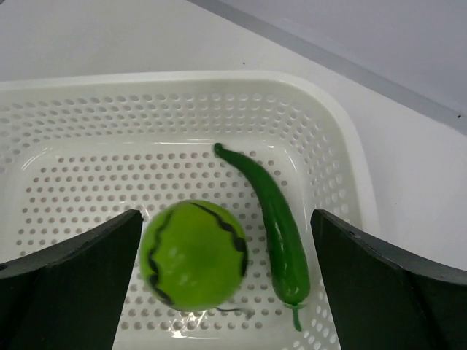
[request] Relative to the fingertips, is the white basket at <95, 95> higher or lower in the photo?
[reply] higher
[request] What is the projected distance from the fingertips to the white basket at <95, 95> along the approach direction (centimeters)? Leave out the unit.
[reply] 12.7
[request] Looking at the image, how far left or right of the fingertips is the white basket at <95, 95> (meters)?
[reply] left 0.113
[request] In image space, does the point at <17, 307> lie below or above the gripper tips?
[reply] below
